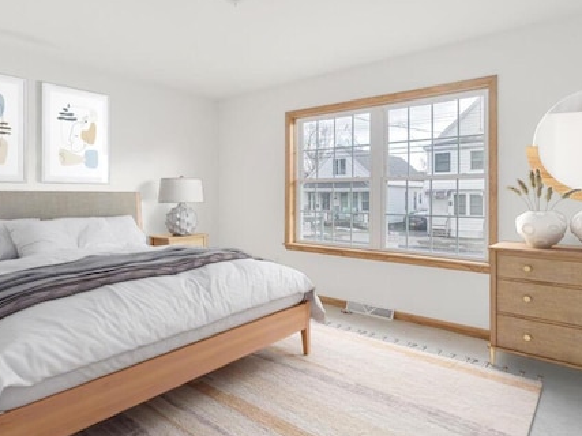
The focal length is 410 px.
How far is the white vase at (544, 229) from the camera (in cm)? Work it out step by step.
Edges: (515, 229), (567, 229)
Physical size ≈ 33.7 cm
Apparent size = 567 - 515 = 52 px
Depth = focal length * physical size / apparent size = 410 * 33.7 / 52 = 265.7 cm
